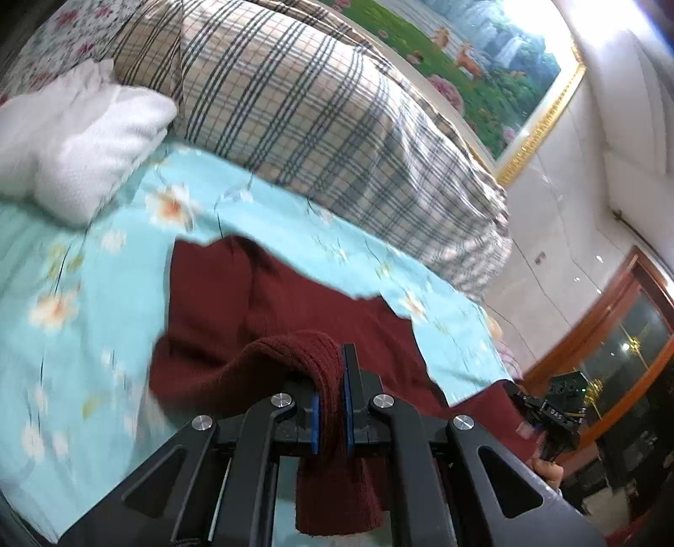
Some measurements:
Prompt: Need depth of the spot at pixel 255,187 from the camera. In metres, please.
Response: The camera is separated from the spot at pixel 255,187 by 0.502 metres.

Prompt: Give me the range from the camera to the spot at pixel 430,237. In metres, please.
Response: From where the picture was taken, the spot at pixel 430,237 is about 0.769 metres away.

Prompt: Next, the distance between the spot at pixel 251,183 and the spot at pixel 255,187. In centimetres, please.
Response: Measured in 3D, the distance from the spot at pixel 251,183 to the spot at pixel 255,187 is 1.4 centimetres.

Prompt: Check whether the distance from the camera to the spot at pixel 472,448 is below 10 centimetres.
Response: Yep

